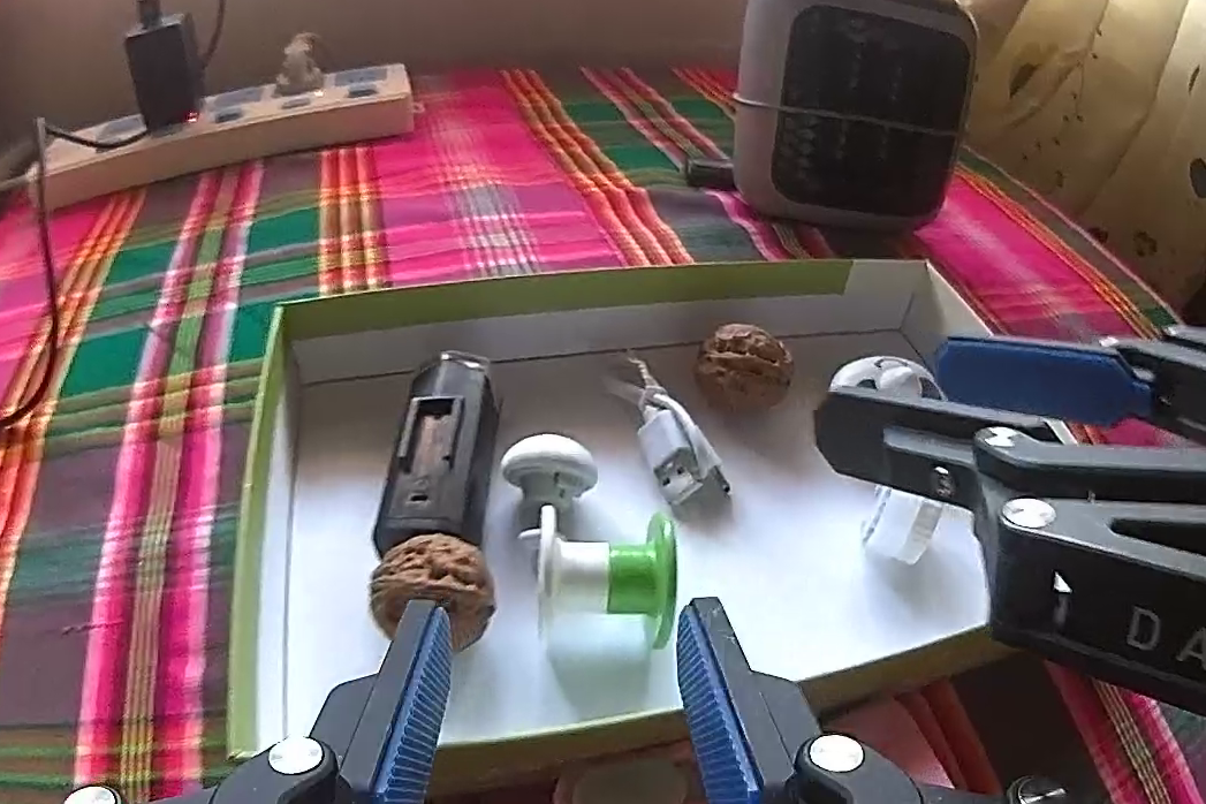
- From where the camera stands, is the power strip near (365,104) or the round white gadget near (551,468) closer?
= round white gadget
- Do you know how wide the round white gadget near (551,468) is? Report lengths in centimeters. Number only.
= 2.1
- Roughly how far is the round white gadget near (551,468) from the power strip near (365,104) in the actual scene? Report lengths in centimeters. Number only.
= 29.8
